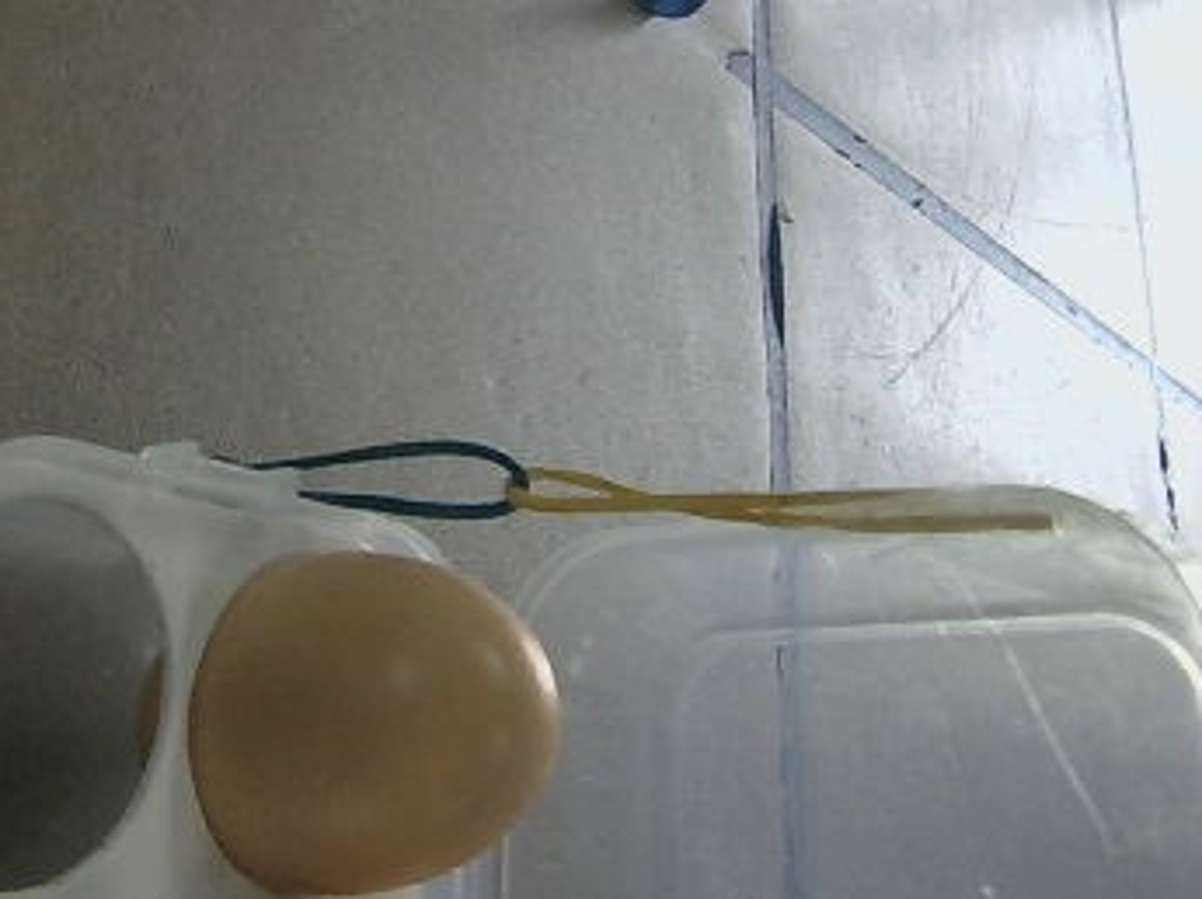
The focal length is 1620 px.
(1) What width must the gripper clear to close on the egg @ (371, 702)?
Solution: Roughly 46mm.
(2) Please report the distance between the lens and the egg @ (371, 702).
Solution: Roughly 196mm.
